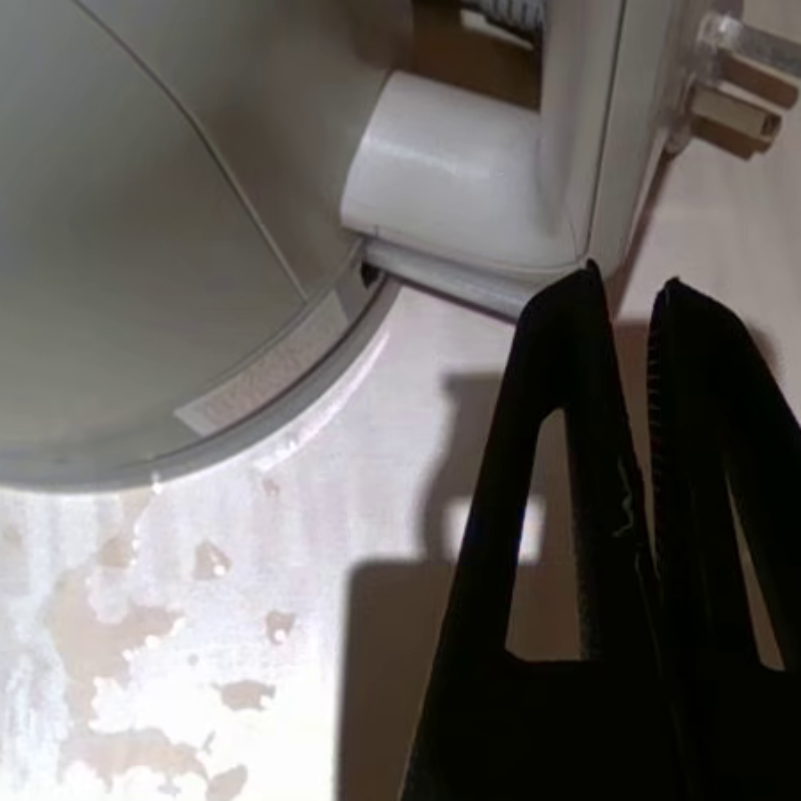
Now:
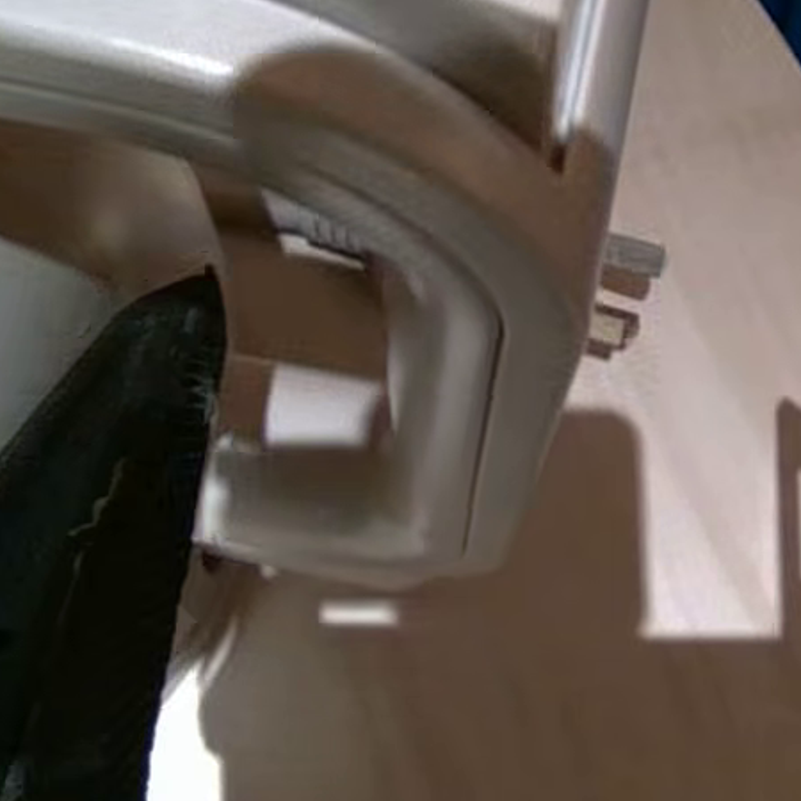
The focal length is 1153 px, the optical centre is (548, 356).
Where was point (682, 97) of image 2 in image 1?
out of view
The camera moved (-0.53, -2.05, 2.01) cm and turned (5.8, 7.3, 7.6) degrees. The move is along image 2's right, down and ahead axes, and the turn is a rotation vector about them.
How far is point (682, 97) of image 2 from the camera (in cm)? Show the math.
Same point in image 1: out of view, so can't triangulate
Depth by eye ≈ 25.8 cm
